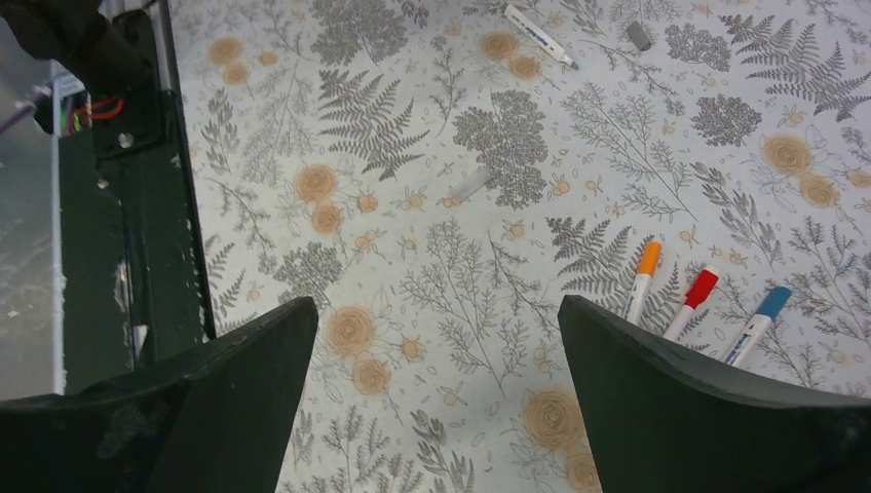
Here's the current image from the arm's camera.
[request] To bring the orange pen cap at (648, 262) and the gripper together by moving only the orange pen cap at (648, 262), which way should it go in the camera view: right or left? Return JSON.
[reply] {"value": "left"}
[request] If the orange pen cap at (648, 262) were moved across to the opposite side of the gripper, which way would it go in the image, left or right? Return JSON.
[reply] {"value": "left"}
